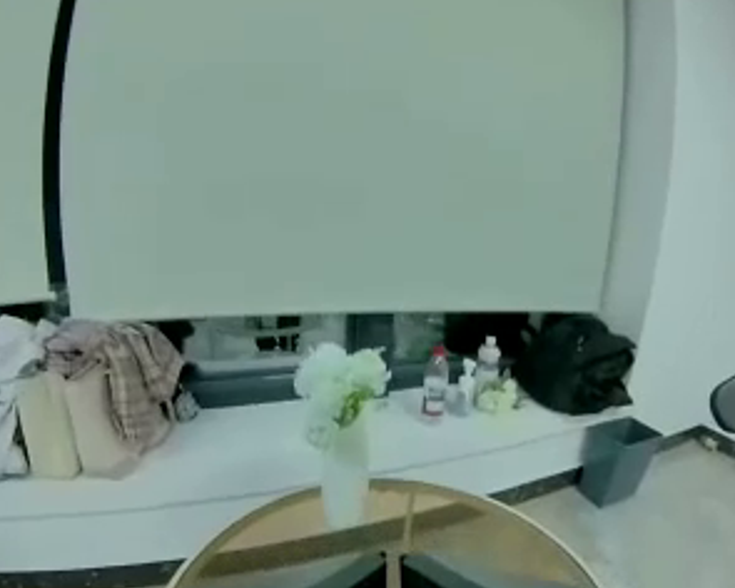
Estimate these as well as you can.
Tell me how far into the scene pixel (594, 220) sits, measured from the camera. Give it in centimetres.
approximately 129.0 cm
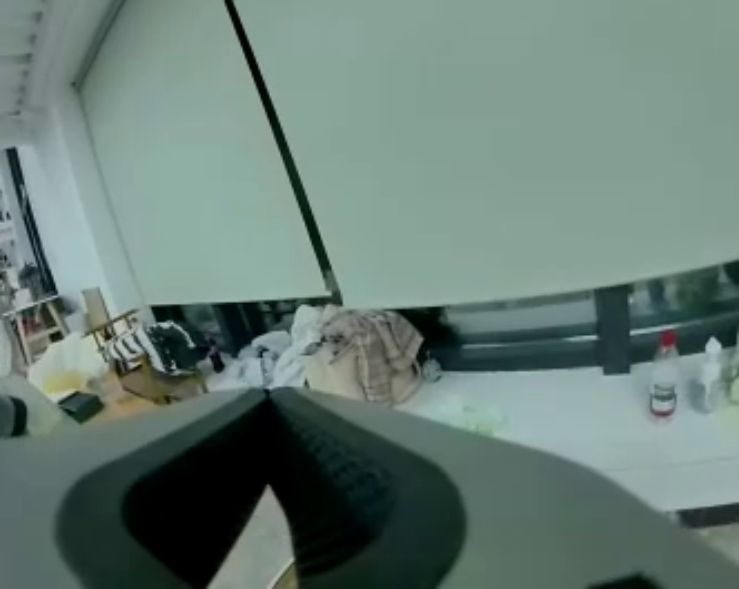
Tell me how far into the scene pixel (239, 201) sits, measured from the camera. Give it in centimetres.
approximately 127.5 cm
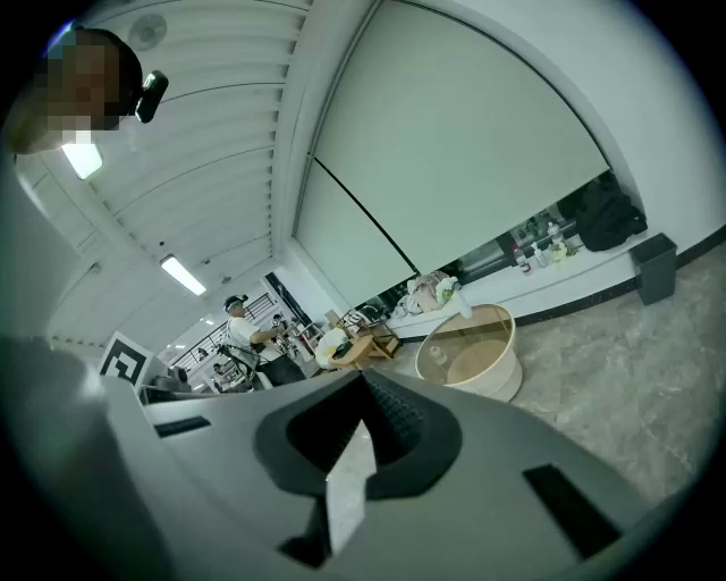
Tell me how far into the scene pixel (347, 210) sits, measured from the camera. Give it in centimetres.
approximately 191.1 cm
